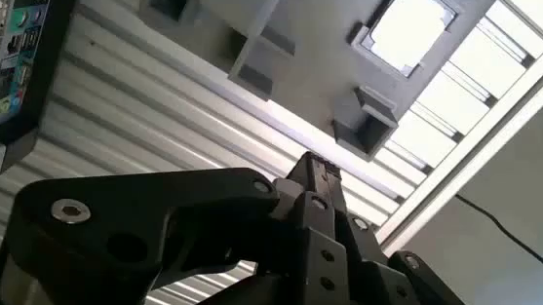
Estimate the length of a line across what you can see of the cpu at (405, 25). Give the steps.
Physical span ≈ 4.2 cm
Opposite edges: (385, 10), (431, 45)
Span in pixels = √((431 − 385)² + (45 − 10)²) = 58 px
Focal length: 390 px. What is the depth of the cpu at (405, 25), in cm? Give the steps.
Distance = focal length × physical span / span in pixels = 390 × 4.2 / 58 = 28.2 cm
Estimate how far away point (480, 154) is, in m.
0.35
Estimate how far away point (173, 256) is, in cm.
9.1
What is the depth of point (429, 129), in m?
0.34
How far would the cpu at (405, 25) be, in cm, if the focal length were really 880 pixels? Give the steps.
Distance = focal length × physical span / span in pixels = 880 × 4.2 / 58 = 63.7 cm
